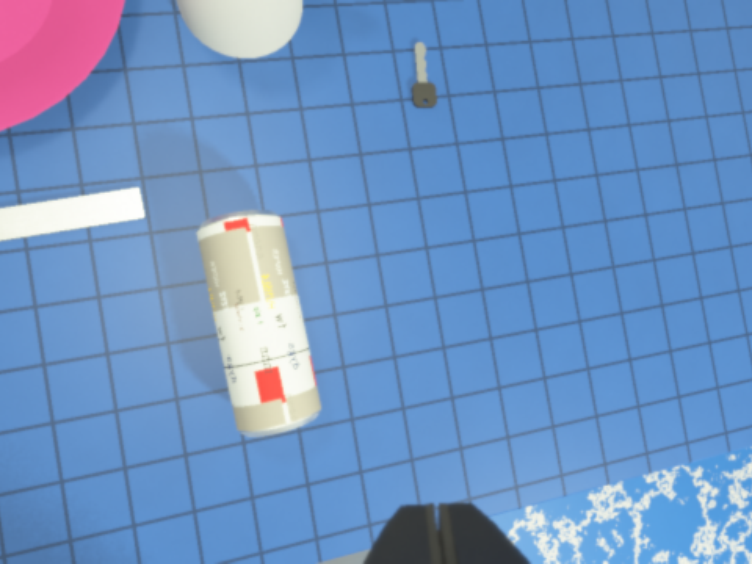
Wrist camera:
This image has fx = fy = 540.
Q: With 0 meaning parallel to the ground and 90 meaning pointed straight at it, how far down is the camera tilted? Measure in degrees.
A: 80 degrees
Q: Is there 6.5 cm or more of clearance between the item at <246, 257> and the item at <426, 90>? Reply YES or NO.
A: YES
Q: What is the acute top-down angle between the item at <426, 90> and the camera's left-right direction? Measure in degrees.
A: 85 degrees
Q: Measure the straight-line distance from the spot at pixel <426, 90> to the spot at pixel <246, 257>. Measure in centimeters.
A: 18.8 cm
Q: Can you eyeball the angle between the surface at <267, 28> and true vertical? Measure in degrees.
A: 0 degrees
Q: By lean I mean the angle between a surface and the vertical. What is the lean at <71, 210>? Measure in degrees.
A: 90 degrees
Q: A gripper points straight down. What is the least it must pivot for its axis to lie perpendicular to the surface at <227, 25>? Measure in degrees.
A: 90 degrees
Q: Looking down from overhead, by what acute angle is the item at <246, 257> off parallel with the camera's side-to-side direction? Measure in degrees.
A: 78 degrees
